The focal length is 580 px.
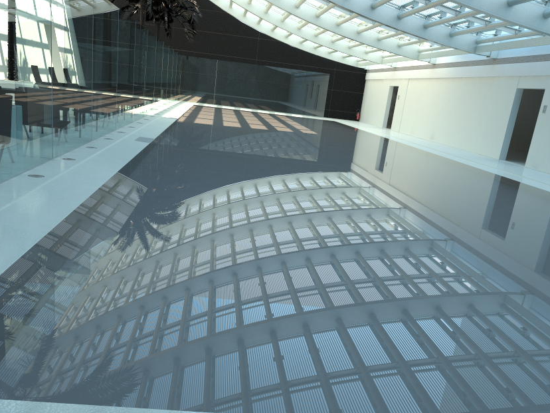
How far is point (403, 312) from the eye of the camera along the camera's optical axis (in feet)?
13.5

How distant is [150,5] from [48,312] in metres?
23.9

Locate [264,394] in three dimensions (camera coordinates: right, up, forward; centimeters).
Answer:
(-5, -90, 271)

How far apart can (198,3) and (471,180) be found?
1136 inches

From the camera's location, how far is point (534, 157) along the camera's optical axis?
706 inches

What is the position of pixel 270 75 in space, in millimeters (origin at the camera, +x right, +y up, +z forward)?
(-294, 7999, 37946)

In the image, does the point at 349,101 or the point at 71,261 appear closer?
the point at 71,261

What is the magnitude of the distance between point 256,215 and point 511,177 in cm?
1028

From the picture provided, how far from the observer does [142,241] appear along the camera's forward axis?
16.8ft

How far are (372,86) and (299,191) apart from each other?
3055 centimetres

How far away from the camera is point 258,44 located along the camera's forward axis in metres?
38.8

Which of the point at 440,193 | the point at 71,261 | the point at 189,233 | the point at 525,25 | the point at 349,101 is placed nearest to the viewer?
the point at 71,261

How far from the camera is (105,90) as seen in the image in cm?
1279

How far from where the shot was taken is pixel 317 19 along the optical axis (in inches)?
1044

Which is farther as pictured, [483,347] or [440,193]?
[440,193]

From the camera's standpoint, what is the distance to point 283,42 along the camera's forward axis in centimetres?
3839

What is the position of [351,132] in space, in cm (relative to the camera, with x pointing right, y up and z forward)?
(338, 317, 2658)

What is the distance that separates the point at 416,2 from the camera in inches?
762

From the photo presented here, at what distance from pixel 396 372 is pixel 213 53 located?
1467 inches

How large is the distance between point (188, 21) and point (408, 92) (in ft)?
44.7

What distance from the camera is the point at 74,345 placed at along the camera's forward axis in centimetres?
297

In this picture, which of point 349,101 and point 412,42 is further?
point 349,101

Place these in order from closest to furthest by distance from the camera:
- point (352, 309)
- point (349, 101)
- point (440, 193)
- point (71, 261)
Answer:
point (352, 309), point (71, 261), point (440, 193), point (349, 101)
